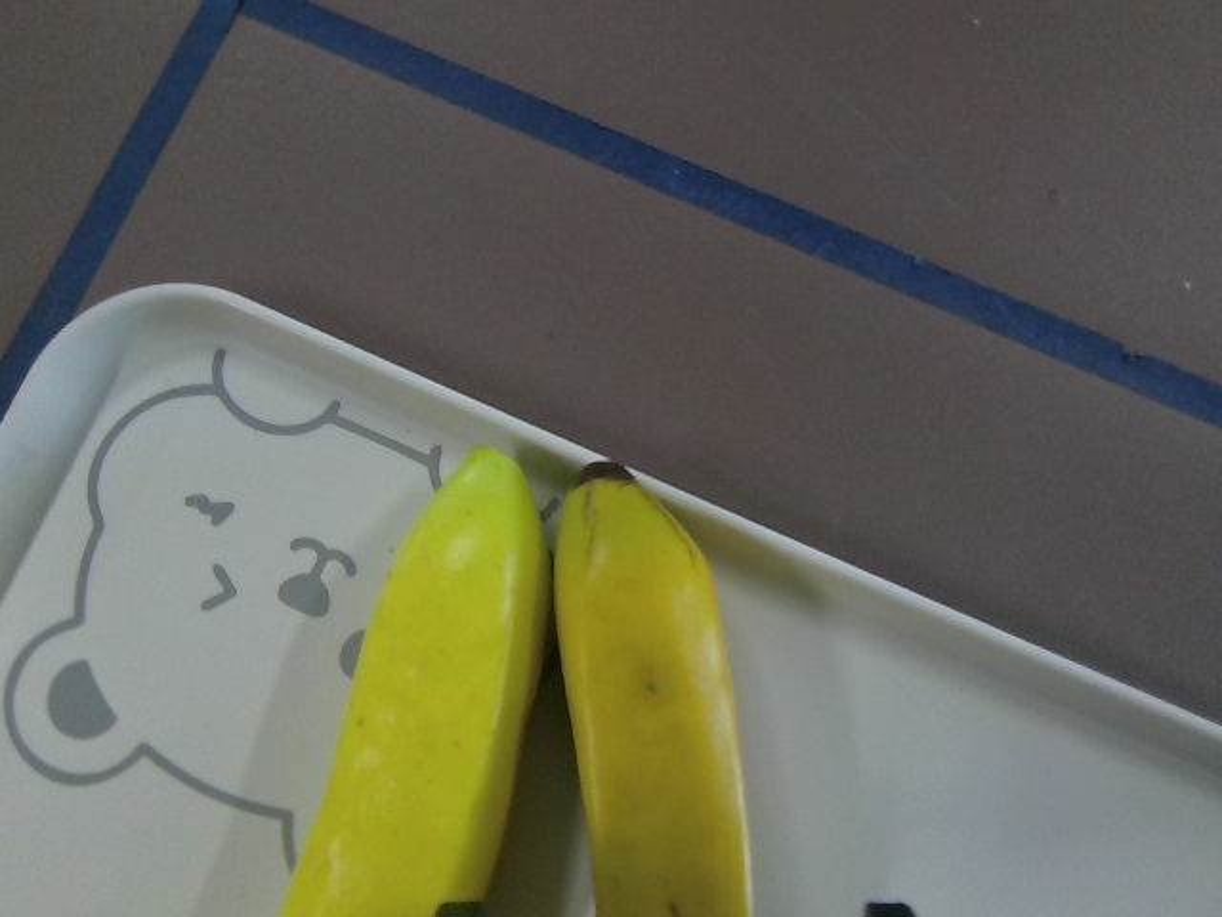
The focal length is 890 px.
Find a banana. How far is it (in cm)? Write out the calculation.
Pixel: (638, 616)
Edge pixels: (569, 704), (729, 681)
Span in pixels = √((729 - 569)² + (704 - 681)²) = 162 px
True span ≈ 3.0 cm
Distance from the camera = focal length × true span / span in pixels = 890 × 3.0 / 162 = 16.5 cm
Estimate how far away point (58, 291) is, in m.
0.208
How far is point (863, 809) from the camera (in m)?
0.190
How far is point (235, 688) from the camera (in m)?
0.193
